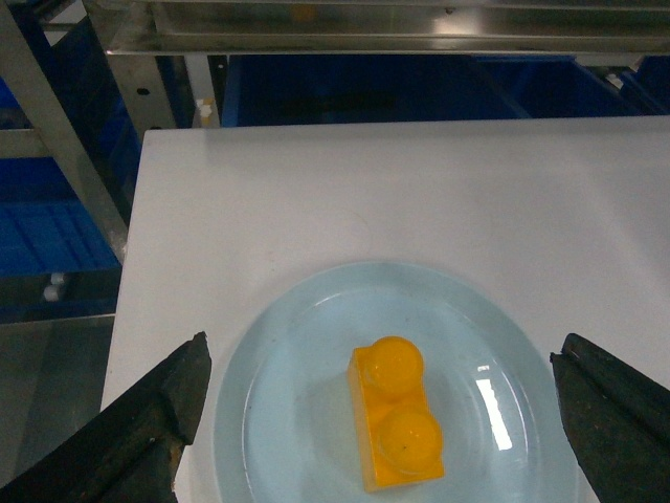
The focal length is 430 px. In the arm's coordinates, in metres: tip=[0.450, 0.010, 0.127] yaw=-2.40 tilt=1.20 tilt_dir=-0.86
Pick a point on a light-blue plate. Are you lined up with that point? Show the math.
Light-blue plate: pixel (285, 434)
Going straight down, the gripper lands at: (349, 481)
Offset right in the picture: about -0.033 m
Offset up in the picture: about 0.022 m
Picture right, in the arm's axes = (cos(yaw), sin(yaw)) = (cos(-2.40), sin(-2.40)) = (-0.737, -0.675)
Picture up, in the arm's axes = (-sin(yaw), cos(yaw)) = (0.675, -0.737)
Move = offset right * picture right + offset up * picture up = -0.033 * (-0.737, -0.675) + 0.022 * (0.675, -0.737) = (0.039, 0.006) m
New position = tip + move = (0.450, 0.010) + (0.039, 0.006) = (0.489, 0.016) m
Distance to move = sqrt(0.039^2 + 0.006^2) = 0.039 m
Lined up (within 0.02 m)? 0.039 >= 0.02, so no
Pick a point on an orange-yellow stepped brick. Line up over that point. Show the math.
Orange-yellow stepped brick: pixel (399, 432)
Going straight down, the gripper lands at: (349, 481)
Offset right in the picture: about 0.017 m
Offset up in the picture: about 0.008 m
Picture right, in the arm's axes = (cos(yaw), sin(yaw)) = (cos(-2.40), sin(-2.40)) = (-0.737, -0.675)
Picture up, in the arm's axes = (-sin(yaw), cos(yaw)) = (0.675, -0.737)
Move = offset right * picture right + offset up * picture up = 0.017 * (-0.737, -0.675) + 0.008 * (0.675, -0.737) = (-0.007, -0.017) m
New position = tip + move = (0.450, 0.010) + (-0.007, -0.017) = (0.443, -0.007) m
Distance to move = sqrt((-0.007)^2 + (-0.017)^2) = 0.018 m
Already lined up (within 0.02 m)? 0.018 < 0.02, so yes
